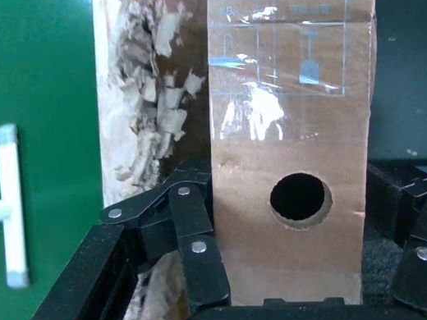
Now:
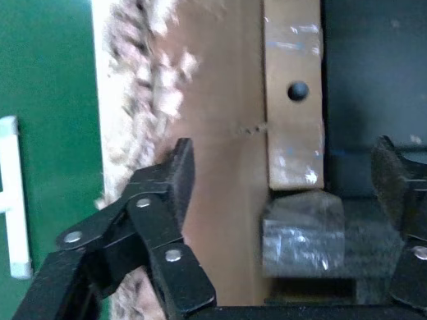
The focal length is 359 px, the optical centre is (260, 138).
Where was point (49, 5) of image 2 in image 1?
[50, 15]
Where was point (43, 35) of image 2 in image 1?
[43, 45]
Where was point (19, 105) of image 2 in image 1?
[18, 114]
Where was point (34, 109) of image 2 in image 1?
[34, 119]
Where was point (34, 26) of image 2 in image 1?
[34, 36]
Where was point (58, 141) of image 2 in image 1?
[57, 150]
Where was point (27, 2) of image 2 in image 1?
[27, 12]
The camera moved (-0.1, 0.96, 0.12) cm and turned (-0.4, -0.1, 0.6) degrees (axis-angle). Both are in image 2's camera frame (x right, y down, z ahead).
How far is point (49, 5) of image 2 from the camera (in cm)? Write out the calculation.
In image 1: (50, 15)
Lens distortion: small
Without the rotation = (50, 15) rotated by (0.4, 0.1, -0.6) degrees = (49, 15)
Parallax in y = 15 - 5 = 10 px
Pixels from centre = 15 - 138 = -123 px
Depth = (focal length * move down - pixels from centre * move ahead) / parallax = (359 * 0.96 - (-123) * 0.12) / 10 = (344.64 - (-14.76)) / 10 = 359.4 / 10 = 35.9 cm
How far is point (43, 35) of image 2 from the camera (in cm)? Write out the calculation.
In image 1: (43, 45)
Lens distortion: small
Without the rotation = (43, 45) rotated by (0.4, 0.1, -0.6) degrees = (42, 45)
Parallax in y = 45 - 35 = 10 px
Pixels from centre = 45 - 138 = -93 px
Depth = (focal length * move down - pixels from centre * move ahead) / parallax = (359 * 0.96 - (-93) * 0.12) / 10 = (344.64 - (-11.16)) / 10 = 355.8 / 10 = 35.6 cm
